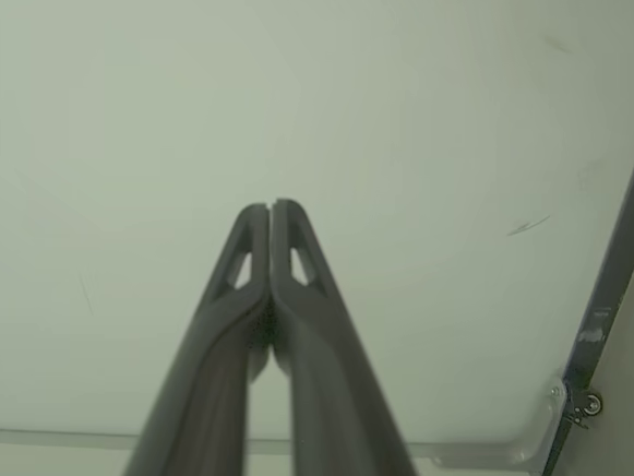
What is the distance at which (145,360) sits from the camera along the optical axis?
0.979m

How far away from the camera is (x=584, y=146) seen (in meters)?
0.812

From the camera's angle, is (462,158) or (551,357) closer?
(462,158)

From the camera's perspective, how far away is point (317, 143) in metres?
0.782

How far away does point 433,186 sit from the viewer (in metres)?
0.830

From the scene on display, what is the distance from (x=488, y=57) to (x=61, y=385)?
928 millimetres

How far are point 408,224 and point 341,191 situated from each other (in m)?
0.121

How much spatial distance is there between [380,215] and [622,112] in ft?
1.146

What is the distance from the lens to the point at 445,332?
3.232 feet

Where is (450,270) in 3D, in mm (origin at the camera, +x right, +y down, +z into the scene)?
(213, 52, 914)

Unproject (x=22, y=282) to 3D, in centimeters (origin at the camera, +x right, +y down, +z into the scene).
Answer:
(-50.5, 7.6, 87.1)

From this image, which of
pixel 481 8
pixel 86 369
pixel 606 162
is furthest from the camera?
pixel 86 369

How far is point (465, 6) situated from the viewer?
2.296ft

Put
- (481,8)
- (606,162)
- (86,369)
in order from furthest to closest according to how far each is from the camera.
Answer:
1. (86,369)
2. (606,162)
3. (481,8)

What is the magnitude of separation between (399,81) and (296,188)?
20.3 centimetres

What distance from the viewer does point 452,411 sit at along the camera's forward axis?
1092 millimetres

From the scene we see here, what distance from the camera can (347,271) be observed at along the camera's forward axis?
902 millimetres

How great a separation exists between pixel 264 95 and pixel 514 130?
0.350m

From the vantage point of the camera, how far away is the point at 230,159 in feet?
2.576

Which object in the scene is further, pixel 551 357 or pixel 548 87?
pixel 551 357

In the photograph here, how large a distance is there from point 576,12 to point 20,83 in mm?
729

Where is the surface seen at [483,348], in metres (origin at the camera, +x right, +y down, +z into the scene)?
(0.294, 0.198, 1.009)

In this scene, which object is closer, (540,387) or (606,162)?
(606,162)
